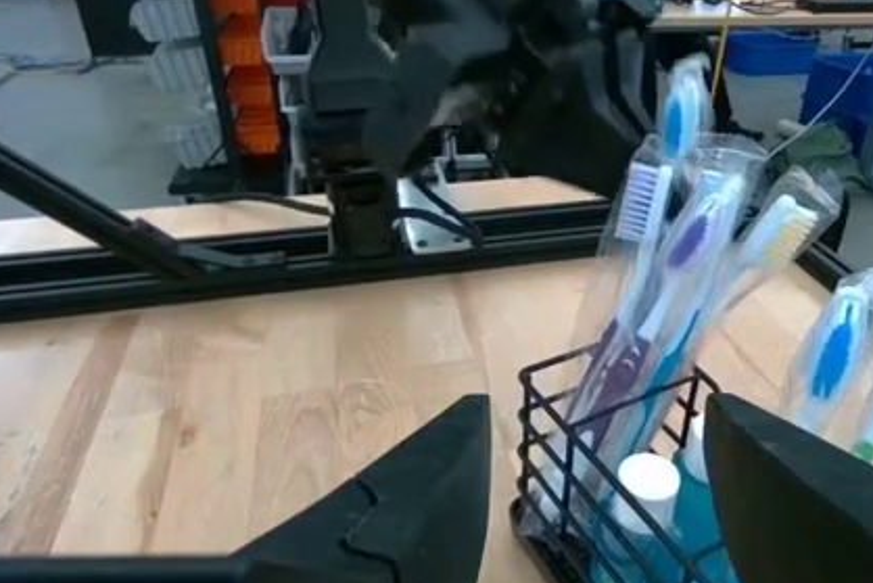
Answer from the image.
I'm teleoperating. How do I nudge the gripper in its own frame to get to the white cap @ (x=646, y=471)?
Right: 3 centimetres, down: 9 centimetres and forward: 11 centimetres.
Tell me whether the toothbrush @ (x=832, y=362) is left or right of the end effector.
Right.
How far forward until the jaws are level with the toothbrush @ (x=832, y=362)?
6 centimetres.
